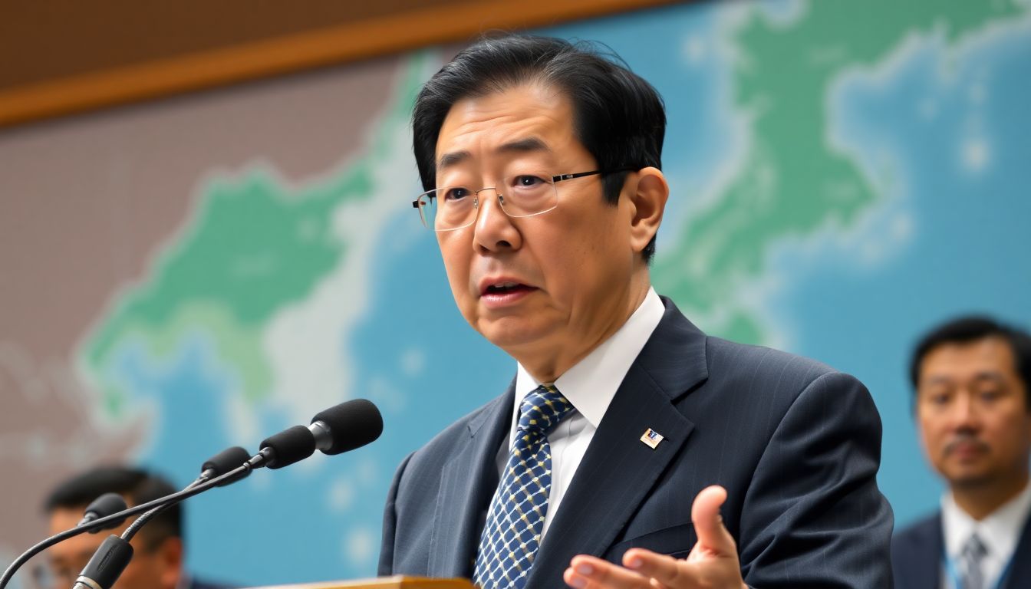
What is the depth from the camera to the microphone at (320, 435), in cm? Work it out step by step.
Edges: (253, 465), (383, 422)
True span across the view ~ 10.6 cm
Span in the image = sqrt((383 - 253)**2 + (465 - 422)**2) = 137 px
Focal length ~ 6140 px
Distance = focal length * true span / span in the image = 6140 * 10.6 / 137 = 475.1 cm
